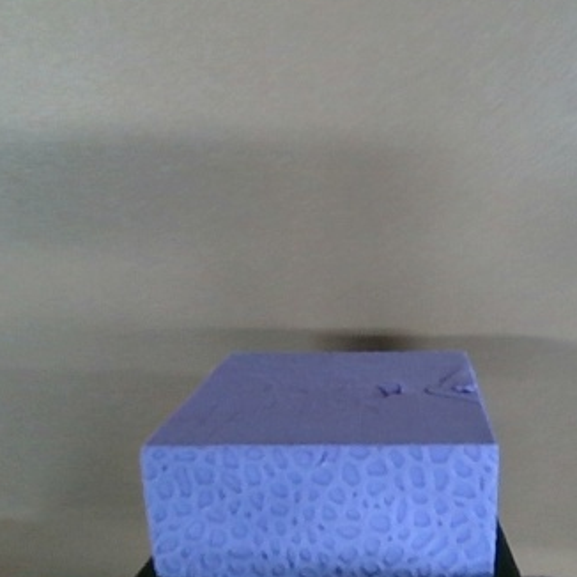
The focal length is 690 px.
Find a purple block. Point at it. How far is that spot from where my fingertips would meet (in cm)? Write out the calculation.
Where the fingertips would meet: pixel (338, 537), depth ≈ 16.4 cm
Purple block: pixel (321, 484), depth ≈ 12.1 cm
Ahead = object depth − fingertip depth = 12.1 − 16.4 = -4.3 cm
Right of the fingertips ≈ 0.0 cm
Down from the fingertips ≈ -2.5 cm
Distance = √(ahead² + right² + down²) = √((-4.3)² + 0.0² + (-2.5)²) = 5.0 cm
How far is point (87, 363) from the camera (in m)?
0.205
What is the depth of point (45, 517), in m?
0.213
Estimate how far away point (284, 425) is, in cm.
12.8
